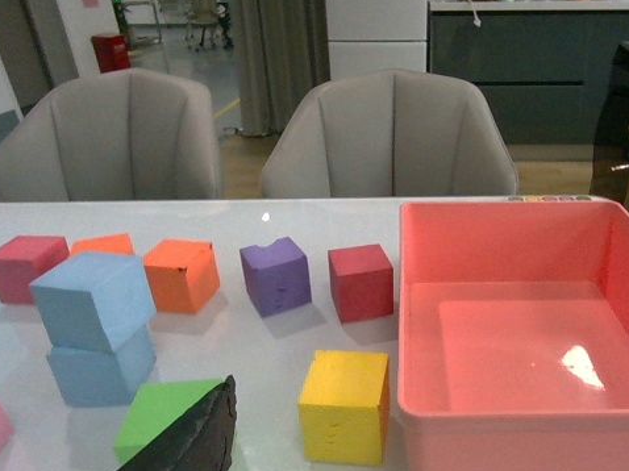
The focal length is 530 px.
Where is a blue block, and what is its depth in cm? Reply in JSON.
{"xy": [94, 301], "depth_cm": 41.0}
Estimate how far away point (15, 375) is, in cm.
50.6
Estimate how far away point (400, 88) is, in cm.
105.8
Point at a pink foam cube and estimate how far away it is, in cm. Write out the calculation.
Location: (21, 259)
Endpoints: (25, 236), (25, 303)
Size in the image = 303 − 236 = 67 px
Real size ≈ 8.1 cm
Distance from the camera = focal length × real size / size in the image = 530 × 8.1 / 67 = 64.1 cm
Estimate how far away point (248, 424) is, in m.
0.45
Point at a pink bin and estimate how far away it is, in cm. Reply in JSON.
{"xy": [550, 324], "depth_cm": 55.9}
